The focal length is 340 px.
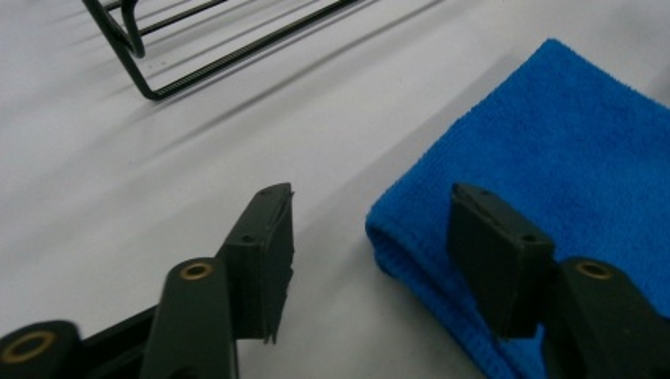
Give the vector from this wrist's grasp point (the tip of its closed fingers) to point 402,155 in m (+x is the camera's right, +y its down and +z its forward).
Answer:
(0.020, -0.023, 0.040)

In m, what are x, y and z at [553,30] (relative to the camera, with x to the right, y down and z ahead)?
(0.131, -0.096, 0.204)

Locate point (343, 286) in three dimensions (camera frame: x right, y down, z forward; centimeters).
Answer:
(0.3, 3.6, 12.6)

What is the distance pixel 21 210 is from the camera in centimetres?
12.5

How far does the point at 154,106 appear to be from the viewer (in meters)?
0.150

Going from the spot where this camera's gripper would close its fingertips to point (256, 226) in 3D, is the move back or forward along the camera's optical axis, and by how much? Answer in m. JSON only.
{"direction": "back", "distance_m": 0.037}

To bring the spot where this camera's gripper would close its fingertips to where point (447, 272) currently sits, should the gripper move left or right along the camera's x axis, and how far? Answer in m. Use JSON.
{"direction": "right", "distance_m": 0.021}

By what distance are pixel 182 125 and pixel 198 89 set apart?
0.82 inches

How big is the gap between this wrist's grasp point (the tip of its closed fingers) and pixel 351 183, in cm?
3.2

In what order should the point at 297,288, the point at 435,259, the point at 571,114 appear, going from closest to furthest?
the point at 435,259, the point at 297,288, the point at 571,114

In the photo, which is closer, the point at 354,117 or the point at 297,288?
the point at 297,288

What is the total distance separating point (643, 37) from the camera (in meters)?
0.211

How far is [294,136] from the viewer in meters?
0.151

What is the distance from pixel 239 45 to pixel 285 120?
0.051 meters

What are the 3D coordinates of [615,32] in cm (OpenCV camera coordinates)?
(17.3, -9.7, 21.0)

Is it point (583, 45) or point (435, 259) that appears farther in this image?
point (583, 45)

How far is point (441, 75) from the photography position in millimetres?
178

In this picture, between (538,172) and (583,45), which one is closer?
(538,172)

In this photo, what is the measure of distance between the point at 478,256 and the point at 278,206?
0.050 metres

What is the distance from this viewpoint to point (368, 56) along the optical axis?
0.583ft

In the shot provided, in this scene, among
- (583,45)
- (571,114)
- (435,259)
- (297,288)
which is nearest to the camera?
(435,259)

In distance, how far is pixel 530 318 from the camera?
0.234 feet

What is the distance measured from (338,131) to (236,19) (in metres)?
0.085

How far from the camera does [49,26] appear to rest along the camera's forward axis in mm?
162

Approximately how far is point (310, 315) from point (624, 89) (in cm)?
17.6

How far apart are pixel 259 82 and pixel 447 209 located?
10.8 cm

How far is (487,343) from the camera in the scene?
8.9 centimetres
